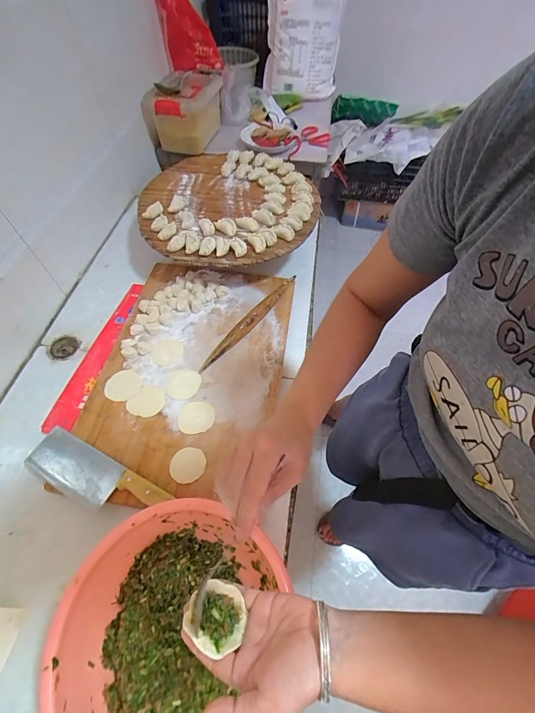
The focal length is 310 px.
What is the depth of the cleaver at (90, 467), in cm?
53.8
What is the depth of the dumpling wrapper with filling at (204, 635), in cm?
30.0
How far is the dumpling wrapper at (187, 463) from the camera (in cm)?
54.6
